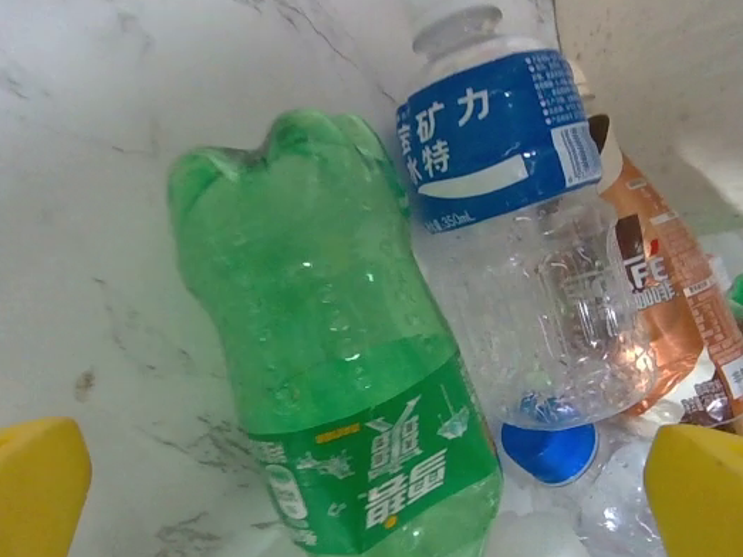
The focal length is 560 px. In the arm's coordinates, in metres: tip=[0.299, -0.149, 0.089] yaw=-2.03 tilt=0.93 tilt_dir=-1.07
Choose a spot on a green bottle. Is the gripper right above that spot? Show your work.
Green bottle: pixel (360, 418)
Where the gripper would land: (261, 434)
Offset right in the image ≈ 0.015 m
Offset up in the image ≈ 0.003 m
Image right, in the arm's axes = (cos(yaw), sin(yaw)) = (cos(-2.03), sin(-2.03)) = (-0.443, -0.896)
Image up, in the arm's axes = (-sin(yaw), cos(yaw)) = (0.896, -0.443)
Move = offset right · image right + offset up · image up = 0.015 · (-0.443, -0.896) + 0.003 · (0.896, -0.443) = (-0.004, -0.015) m
Target = tip + move = (0.299, -0.149) + (-0.004, -0.015) = (0.295, -0.164) m
Length of the move = √((-0.004)² + (-0.015)²) = 0.016 m
Lined up (within 0.02 m)? 0.016 < 0.02, so yes
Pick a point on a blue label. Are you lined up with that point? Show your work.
Blue label: pixel (496, 141)
Where the gripper would land: (261, 434)
Offset right in the image ≈ 0.067 m
Offset up in the image ≈ 0.084 m
Image right, in the arm's axes = (cos(yaw), sin(yaw)) = (cos(-2.03), sin(-2.03)) = (-0.443, -0.896)
Image up, in the arm's axes = (-sin(yaw), cos(yaw)) = (0.896, -0.443)
Move = offset right · image right + offset up · image up = 0.067 · (-0.443, -0.896) + 0.084 · (0.896, -0.443) = (0.046, -0.097) m
Target = tip + move = (0.299, -0.149) + (0.046, -0.097) = (0.345, -0.246) m
Length of the move = √(0.046² + (-0.097)²) = 0.107 m
Lined up (within 0.02 m)? 0.107 ≥ 0.02, so no
